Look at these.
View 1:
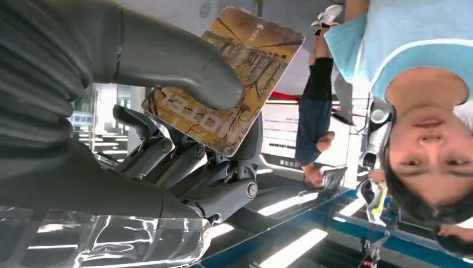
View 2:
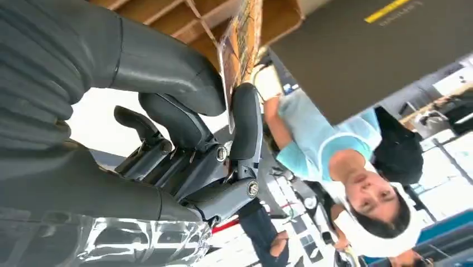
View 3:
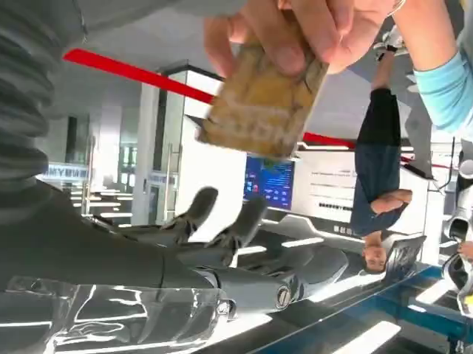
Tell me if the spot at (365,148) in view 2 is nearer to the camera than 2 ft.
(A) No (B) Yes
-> A
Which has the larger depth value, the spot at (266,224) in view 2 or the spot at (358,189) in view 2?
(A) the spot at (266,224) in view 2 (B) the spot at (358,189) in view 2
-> A
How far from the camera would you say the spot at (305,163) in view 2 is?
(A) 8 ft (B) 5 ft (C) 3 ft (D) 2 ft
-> C
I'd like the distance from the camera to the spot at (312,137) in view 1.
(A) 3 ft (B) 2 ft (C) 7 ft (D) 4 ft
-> C
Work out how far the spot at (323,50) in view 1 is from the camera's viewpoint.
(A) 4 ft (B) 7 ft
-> B
